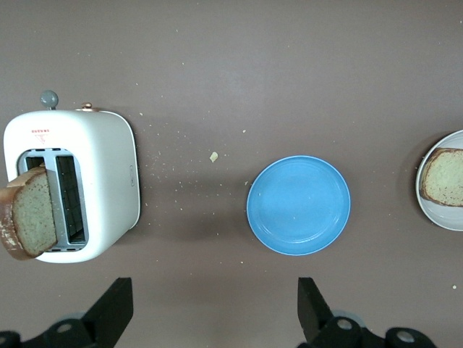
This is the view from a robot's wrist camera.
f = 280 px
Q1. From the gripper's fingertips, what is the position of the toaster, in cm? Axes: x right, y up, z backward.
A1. -19.4, 10.6, -21.6

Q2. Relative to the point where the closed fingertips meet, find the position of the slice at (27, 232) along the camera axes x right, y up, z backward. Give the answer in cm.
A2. -24.7, -0.6, -18.3

